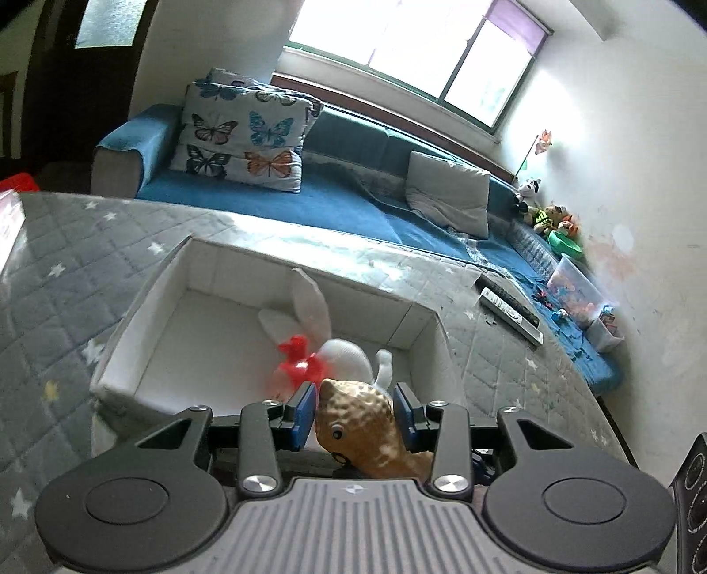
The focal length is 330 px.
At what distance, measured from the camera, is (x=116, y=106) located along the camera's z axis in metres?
1.220

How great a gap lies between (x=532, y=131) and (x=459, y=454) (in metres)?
3.015

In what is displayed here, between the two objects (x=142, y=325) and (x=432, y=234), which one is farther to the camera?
(x=432, y=234)

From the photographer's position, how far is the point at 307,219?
1.263 metres

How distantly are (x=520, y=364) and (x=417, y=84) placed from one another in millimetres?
2631

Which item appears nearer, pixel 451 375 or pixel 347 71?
pixel 451 375

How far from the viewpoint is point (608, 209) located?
1.628 m

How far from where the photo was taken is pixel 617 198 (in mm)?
1562

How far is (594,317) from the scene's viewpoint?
1541 millimetres

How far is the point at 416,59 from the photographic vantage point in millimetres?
2069

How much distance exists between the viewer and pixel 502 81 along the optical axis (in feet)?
7.443

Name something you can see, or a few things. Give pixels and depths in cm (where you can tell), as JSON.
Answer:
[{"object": "grey table", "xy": [66, 283]}, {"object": "white box", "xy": [146, 340], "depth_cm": 23.2}, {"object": "white bunny", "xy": [345, 353], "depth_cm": 28.5}, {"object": "brown bumpy peanut toy", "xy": [358, 424], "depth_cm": 13.7}]

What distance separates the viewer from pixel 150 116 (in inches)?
39.87

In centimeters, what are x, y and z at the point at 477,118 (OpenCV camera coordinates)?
(111.5, -177.1, 250.7)

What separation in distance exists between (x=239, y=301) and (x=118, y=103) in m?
1.910

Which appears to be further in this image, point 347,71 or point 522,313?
point 347,71

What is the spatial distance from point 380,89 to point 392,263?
7.219 ft

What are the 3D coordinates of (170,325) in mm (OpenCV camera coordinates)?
(-182, 15, 283)
